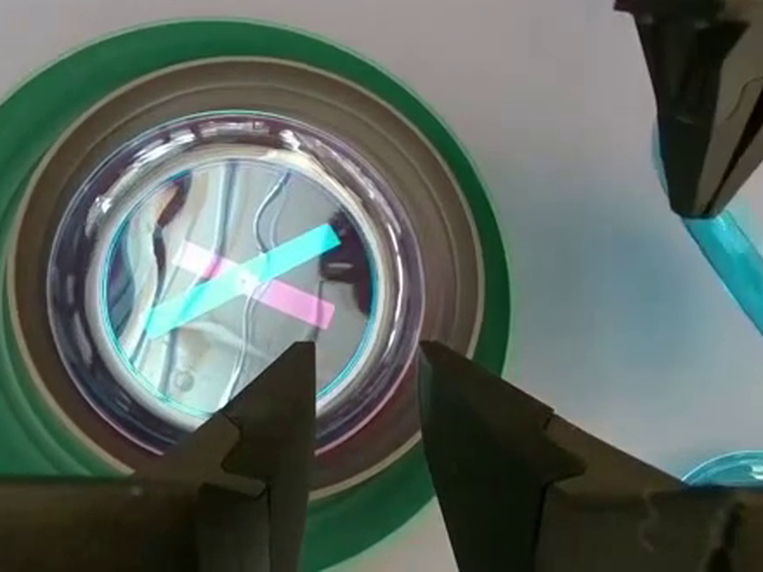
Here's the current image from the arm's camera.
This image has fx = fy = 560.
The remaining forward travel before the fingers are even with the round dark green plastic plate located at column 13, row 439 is 7.5 centimeters.
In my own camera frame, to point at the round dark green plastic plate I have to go down.
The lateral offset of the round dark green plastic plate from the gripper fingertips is 12.1 centimeters left.
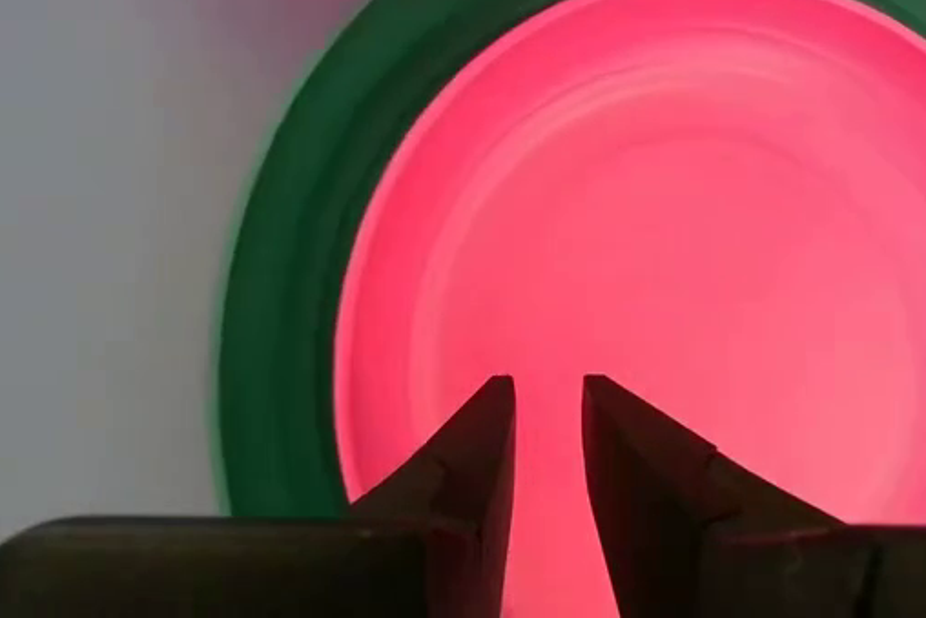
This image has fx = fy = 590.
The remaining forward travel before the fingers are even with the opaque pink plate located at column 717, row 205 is 5.4 centimeters.
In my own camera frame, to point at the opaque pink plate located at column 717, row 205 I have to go up.
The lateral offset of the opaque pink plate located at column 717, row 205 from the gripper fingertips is 4.8 centimeters right.
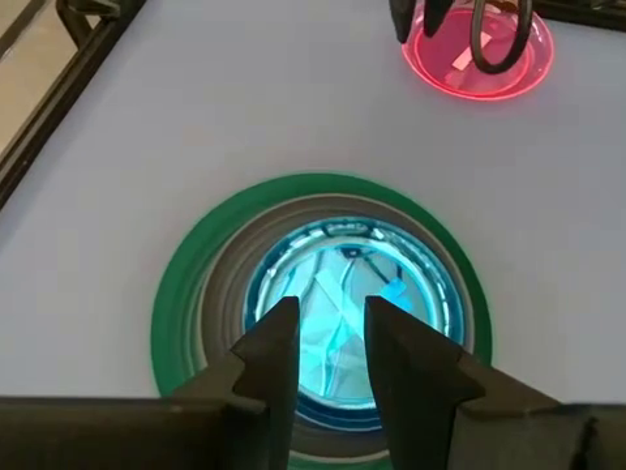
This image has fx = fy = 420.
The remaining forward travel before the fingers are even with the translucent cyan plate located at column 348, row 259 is 21.1 centimeters.
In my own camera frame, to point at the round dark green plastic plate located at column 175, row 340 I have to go down.
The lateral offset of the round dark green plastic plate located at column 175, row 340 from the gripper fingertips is 9.7 centimeters left.
